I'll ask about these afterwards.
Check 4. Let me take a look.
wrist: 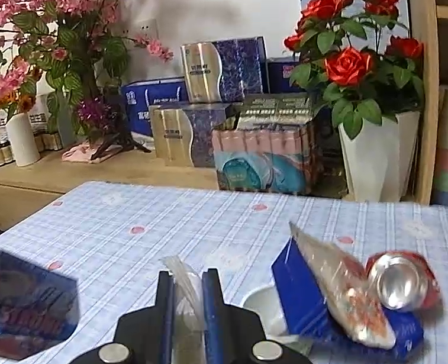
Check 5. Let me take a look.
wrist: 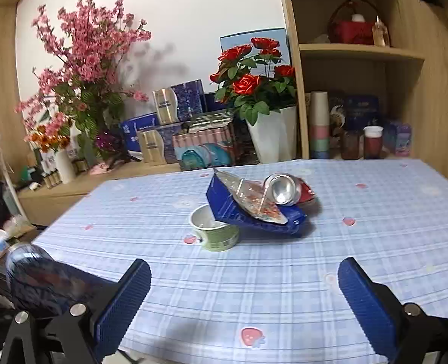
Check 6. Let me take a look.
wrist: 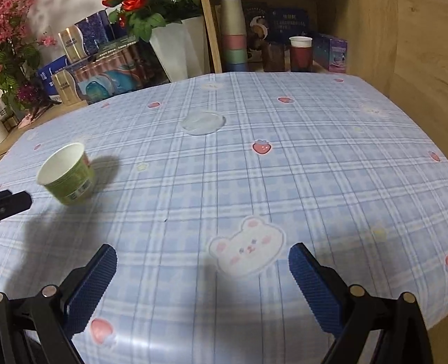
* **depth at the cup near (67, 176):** 208mm
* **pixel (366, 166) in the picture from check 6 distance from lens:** 233mm
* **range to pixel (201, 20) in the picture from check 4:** 1032mm
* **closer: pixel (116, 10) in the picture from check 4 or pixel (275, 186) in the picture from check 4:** pixel (275, 186) in the picture from check 4
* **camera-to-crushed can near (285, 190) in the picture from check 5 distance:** 383mm
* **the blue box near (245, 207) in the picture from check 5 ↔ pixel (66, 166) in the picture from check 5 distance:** 1280mm
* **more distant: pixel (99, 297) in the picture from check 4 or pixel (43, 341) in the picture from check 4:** pixel (99, 297) in the picture from check 4
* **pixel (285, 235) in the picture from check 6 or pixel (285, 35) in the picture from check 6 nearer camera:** pixel (285, 235) in the picture from check 6
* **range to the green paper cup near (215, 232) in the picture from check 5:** 357mm
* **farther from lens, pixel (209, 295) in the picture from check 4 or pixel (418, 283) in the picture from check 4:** pixel (418, 283) in the picture from check 4
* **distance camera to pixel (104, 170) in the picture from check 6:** 283mm
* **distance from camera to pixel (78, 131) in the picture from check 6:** 407mm
